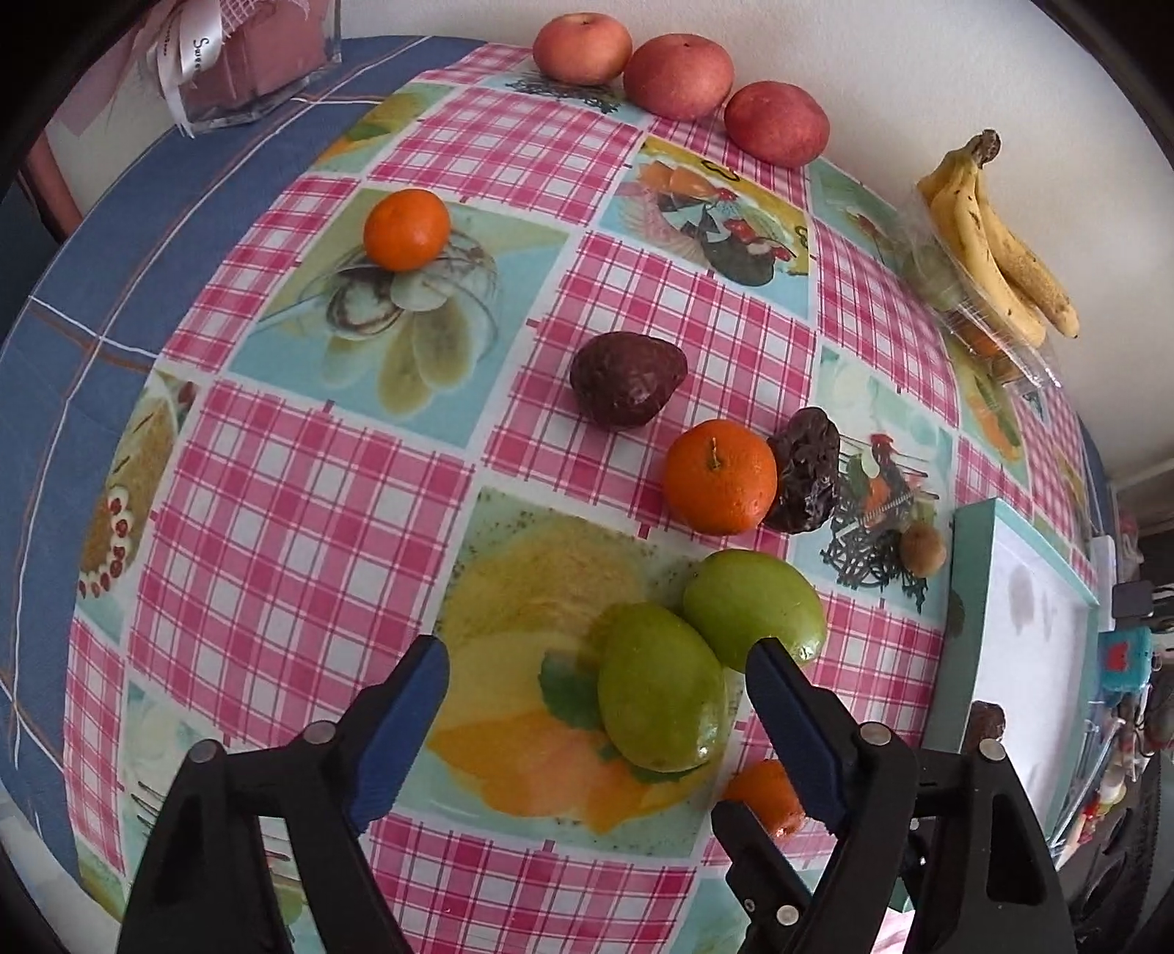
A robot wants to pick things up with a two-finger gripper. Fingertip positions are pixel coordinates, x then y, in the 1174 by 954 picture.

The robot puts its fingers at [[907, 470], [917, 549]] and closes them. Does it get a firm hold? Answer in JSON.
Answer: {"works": false, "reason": "finger_hits_object"}

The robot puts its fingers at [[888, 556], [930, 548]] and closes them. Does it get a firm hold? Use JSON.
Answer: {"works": true}

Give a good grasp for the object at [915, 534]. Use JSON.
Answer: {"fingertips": [[903, 481], [914, 625]]}

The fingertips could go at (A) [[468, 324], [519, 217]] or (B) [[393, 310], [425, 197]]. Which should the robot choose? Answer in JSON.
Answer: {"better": "B", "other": "misses"}

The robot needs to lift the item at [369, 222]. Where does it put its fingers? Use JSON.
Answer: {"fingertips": [[342, 263], [474, 233]]}

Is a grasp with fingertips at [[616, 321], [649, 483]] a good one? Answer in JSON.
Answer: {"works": false, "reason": "blocked"}

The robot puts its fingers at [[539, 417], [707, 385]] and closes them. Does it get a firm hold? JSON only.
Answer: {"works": true}

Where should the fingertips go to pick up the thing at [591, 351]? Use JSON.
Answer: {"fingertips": [[530, 390], [709, 394]]}

